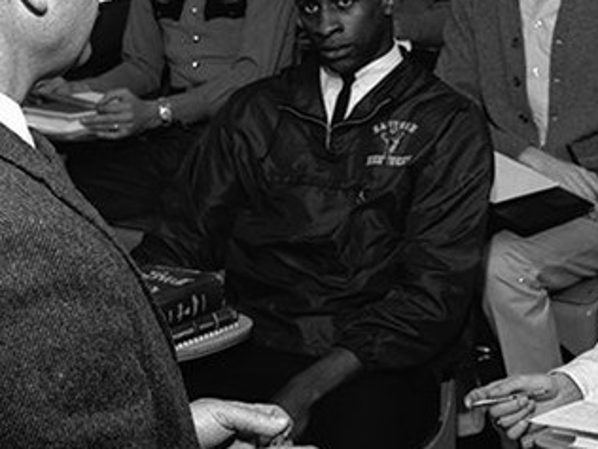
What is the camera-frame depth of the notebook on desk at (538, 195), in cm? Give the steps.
Edge pixels: (489, 206), (593, 206)
Real size parallel to the image plane ≈ 22.5 cm
Size in the image = 593 - 489 = 104 px
Focal length ≈ 1680 px
Distance from the camera = focal length * real size / size in the image = 1680 * 22.5 / 104 = 363.5 cm
